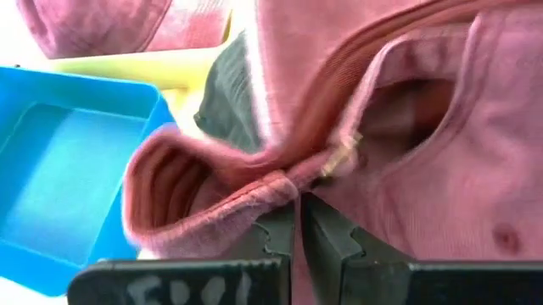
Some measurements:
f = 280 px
> In the wrist view, how should the gripper be shifted to sit in line with the cloth seen at [80, 29] (millimeters)? Answer in a sentence.
Slide 204 mm left and 81 mm up.
> Determine the axial distance between the fingertips and the cloth seen at [80, 29]. Use millimeters. Tell me briefly.
Something like 200 mm.
